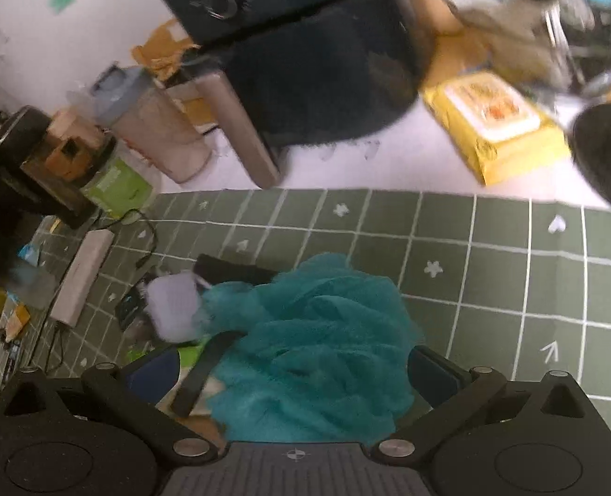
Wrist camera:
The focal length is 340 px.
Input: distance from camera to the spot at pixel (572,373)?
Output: 16.6 centimetres
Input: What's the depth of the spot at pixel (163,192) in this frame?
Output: 49.8 centimetres
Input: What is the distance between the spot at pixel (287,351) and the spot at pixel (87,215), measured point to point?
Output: 64.2 centimetres
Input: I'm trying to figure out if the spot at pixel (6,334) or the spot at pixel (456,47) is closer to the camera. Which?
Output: the spot at pixel (456,47)
